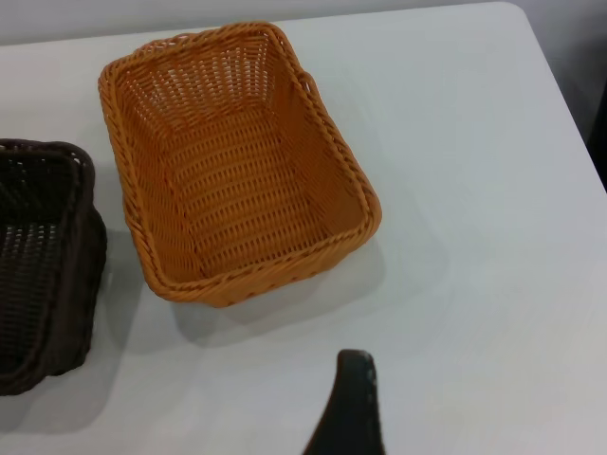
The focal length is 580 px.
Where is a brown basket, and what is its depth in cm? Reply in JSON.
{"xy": [249, 196], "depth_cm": 57.6}
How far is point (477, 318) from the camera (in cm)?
50.3
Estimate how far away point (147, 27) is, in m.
0.760
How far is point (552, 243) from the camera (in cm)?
54.2
